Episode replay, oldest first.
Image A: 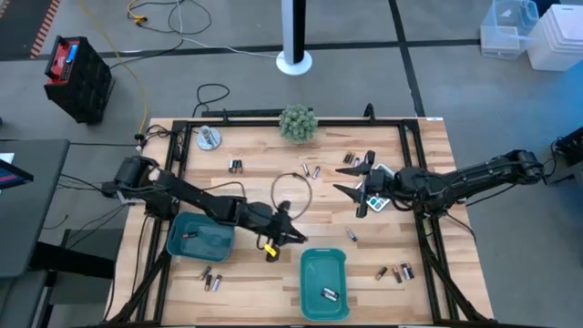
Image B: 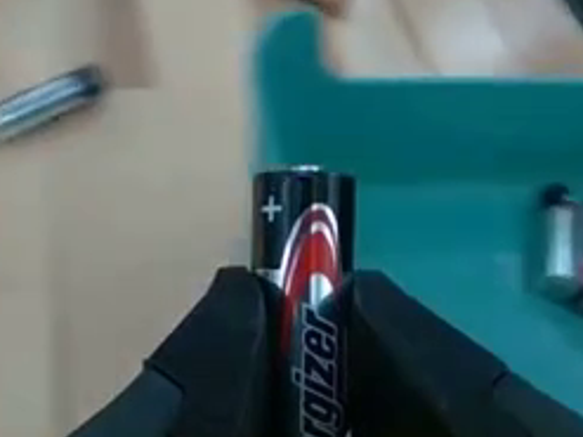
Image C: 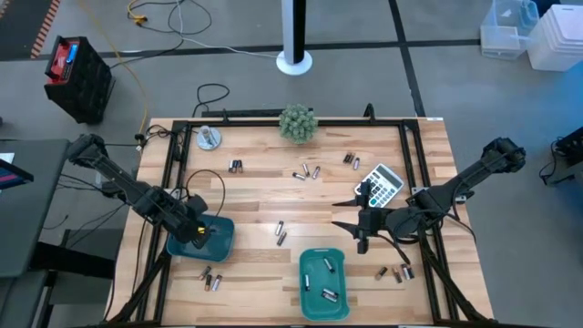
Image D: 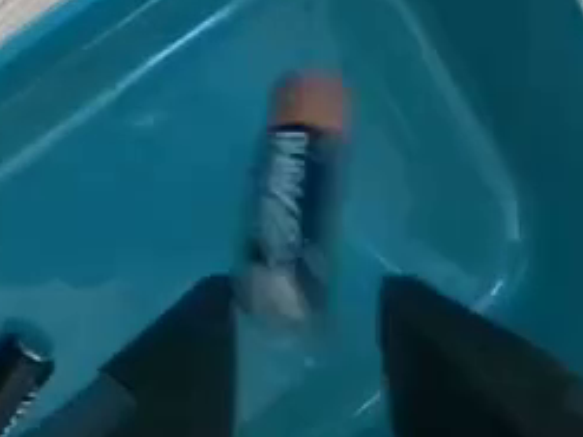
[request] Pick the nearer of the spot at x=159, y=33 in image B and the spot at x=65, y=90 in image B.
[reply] spot at x=65, y=90 in image B
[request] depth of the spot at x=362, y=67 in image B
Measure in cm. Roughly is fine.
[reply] 36
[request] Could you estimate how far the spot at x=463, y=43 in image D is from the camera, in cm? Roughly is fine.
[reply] 20
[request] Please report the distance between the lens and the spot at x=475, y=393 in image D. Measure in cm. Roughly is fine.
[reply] 7
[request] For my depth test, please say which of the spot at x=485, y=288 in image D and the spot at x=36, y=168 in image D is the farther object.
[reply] spot at x=485, y=288 in image D
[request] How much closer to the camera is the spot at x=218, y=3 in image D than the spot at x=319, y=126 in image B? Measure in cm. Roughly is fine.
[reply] 7
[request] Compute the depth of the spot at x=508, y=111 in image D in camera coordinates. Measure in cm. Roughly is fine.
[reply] 21
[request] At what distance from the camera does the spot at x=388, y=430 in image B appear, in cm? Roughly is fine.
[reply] 8
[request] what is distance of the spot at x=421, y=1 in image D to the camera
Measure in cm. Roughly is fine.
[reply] 20
